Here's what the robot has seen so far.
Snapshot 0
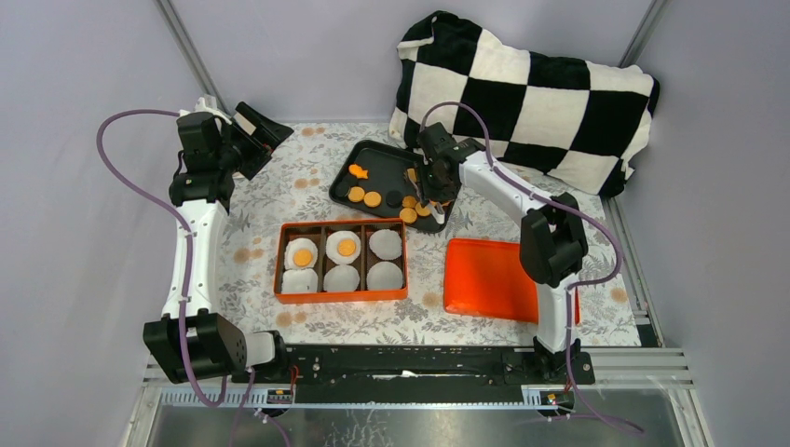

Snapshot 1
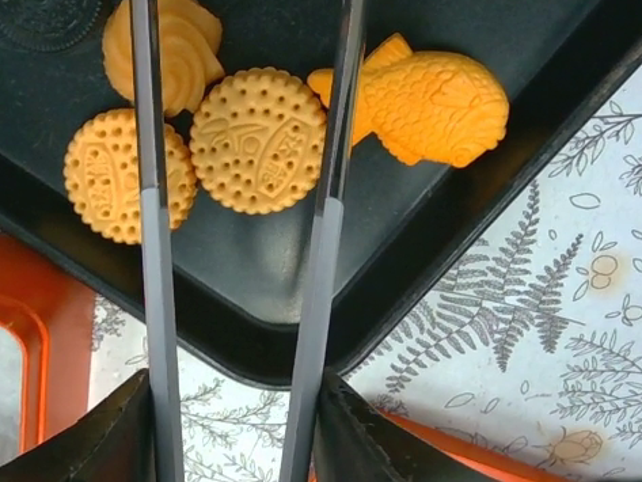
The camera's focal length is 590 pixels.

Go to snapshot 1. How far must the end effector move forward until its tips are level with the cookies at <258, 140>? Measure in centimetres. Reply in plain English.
I'd say 8.8 centimetres.
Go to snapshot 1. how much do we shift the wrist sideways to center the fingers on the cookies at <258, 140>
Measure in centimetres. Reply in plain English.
Looks like 0.7 centimetres to the right.
